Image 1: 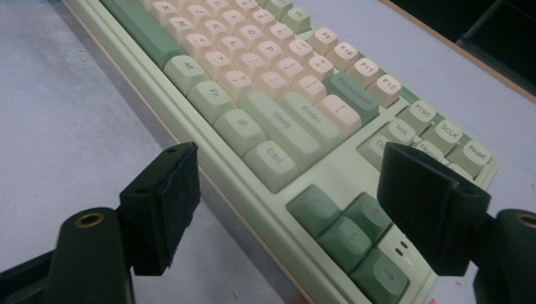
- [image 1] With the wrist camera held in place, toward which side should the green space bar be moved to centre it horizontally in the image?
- Right.
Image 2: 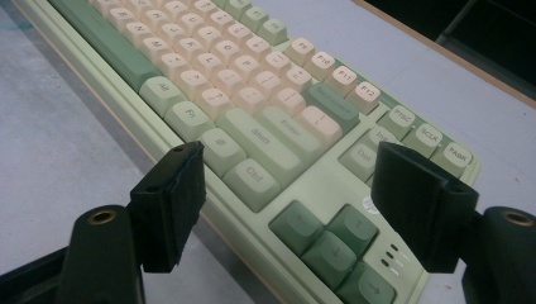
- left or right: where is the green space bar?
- Left.
